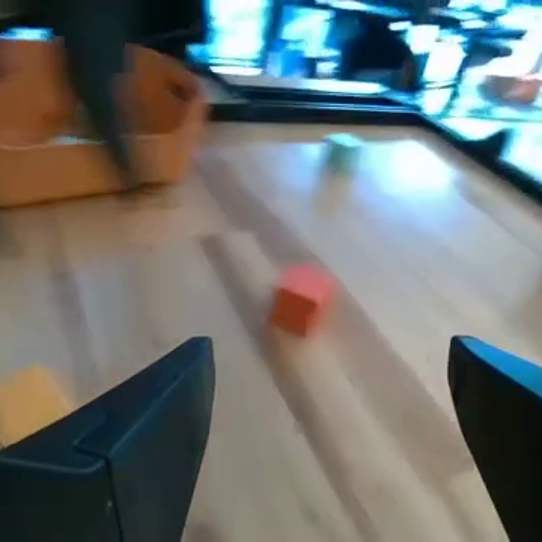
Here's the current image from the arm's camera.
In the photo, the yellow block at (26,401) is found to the left of the gripper.
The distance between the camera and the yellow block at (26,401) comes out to 21.3 cm.
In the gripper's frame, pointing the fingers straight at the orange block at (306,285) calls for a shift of 0.2 cm to the left and 5.6 cm down.
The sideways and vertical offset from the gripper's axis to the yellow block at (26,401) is 12.7 cm to the left and 7.2 cm down.
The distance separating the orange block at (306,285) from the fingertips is 19.1 cm.
